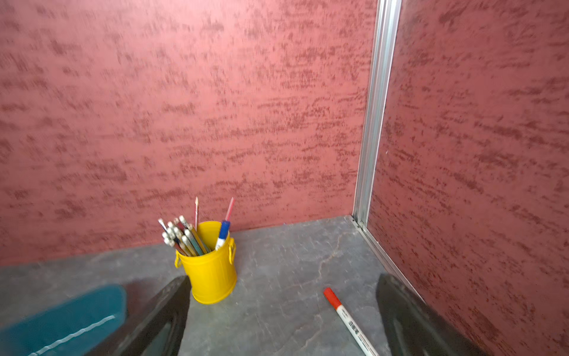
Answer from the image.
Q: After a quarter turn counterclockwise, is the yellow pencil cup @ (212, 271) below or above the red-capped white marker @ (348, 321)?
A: below
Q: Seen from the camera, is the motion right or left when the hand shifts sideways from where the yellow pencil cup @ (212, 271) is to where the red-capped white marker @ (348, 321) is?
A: right
